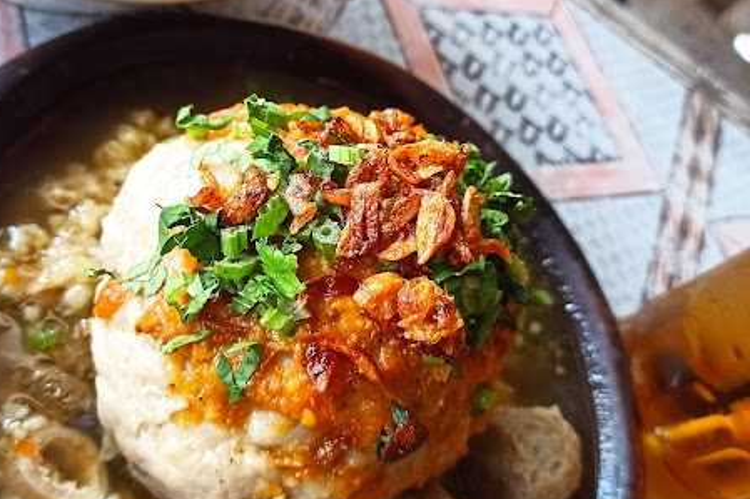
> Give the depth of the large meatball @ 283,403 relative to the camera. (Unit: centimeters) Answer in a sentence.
The estimated depth of the large meatball @ 283,403 from the camera is 40.4 cm.
